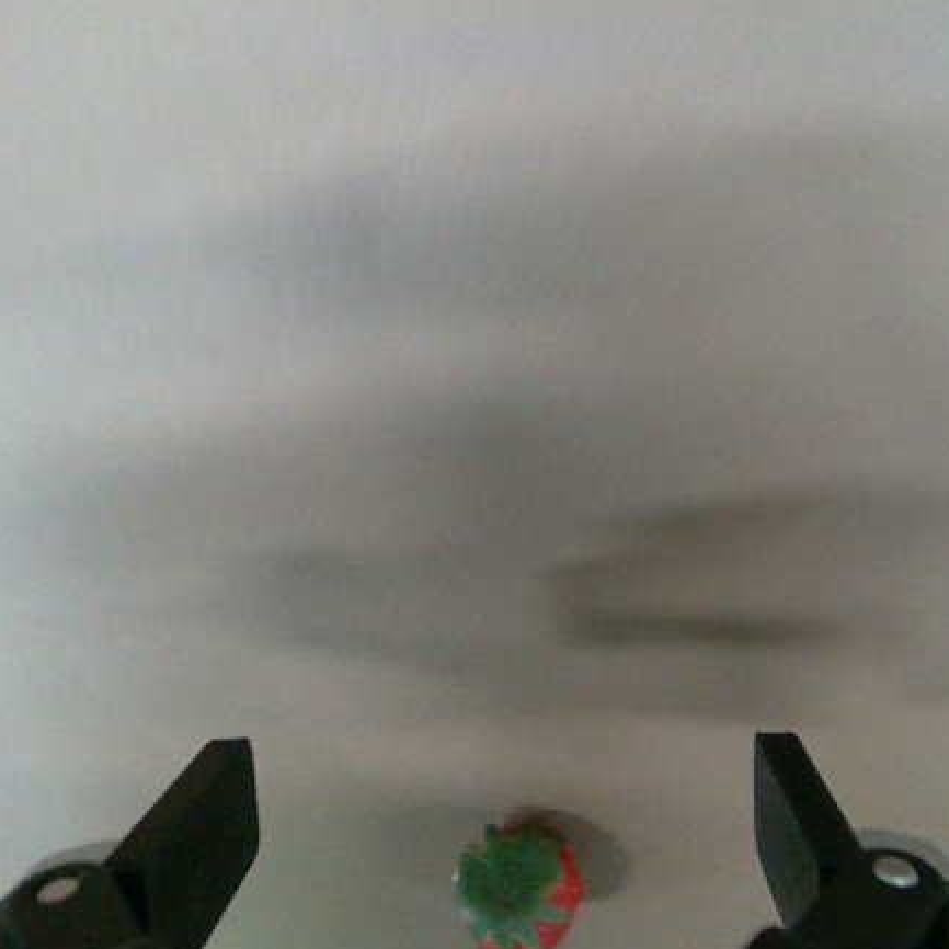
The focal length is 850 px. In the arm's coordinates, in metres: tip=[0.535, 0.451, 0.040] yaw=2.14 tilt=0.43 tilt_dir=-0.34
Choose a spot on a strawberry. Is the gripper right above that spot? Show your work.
Strawberry: pixel (520, 877)
Where the gripper would land: (573, 633)
Offset right in the picture ≈ -0.009 m
Offset up in the picture ≈ -0.062 m
Picture right, in the arm's axes = (cos(yaw), sin(yaw)) = (cos(2.14), sin(2.14)) = (-0.539, 0.842)
Picture up, in the arm's axes = (-sin(yaw), cos(yaw)) = (-0.842, -0.539)
Move = offset right · picture right + offset up · picture up = -0.009 · (-0.539, 0.842) + (-0.062) · (-0.842, -0.539) = (0.057, 0.026) m
New position = tip + move = (0.535, 0.451) + (0.057, 0.026) = (0.592, 0.477) m
Length of the move = √(0.057² + 0.026²) = 0.063 m
Lined up (within 0.02 m)? 0.063 ≥ 0.02, so no
